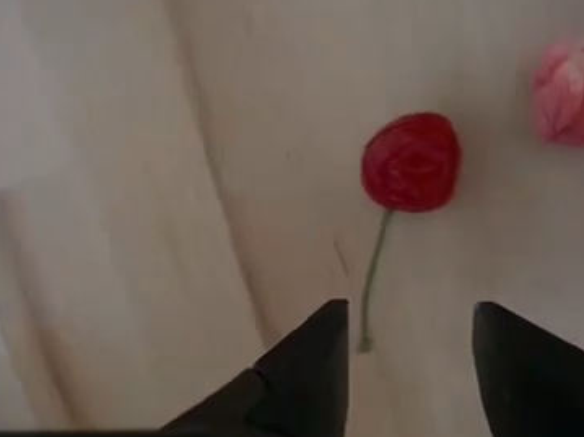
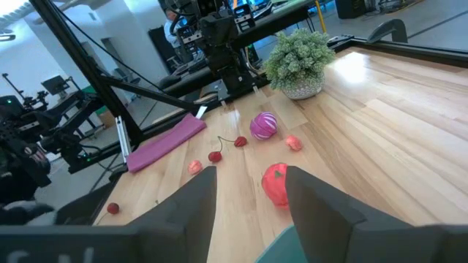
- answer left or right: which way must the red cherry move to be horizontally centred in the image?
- right
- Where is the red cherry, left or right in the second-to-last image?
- right
